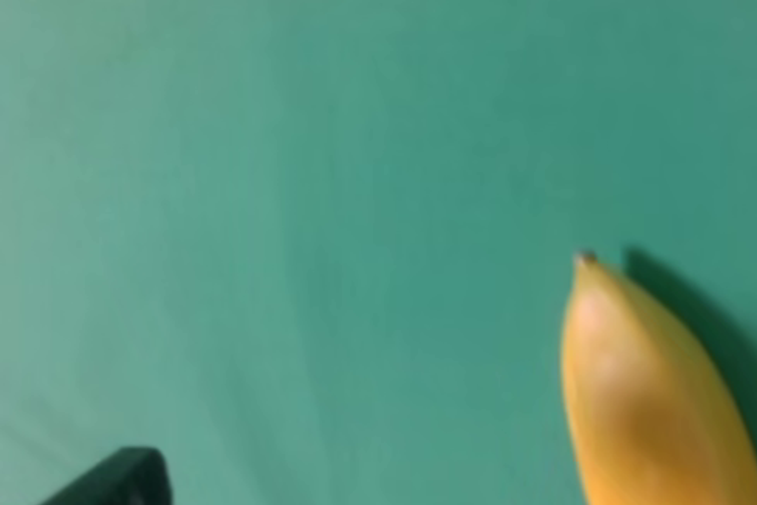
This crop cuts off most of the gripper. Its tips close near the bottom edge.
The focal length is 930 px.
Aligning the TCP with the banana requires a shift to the right.
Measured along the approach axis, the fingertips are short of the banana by 1.4 inches.
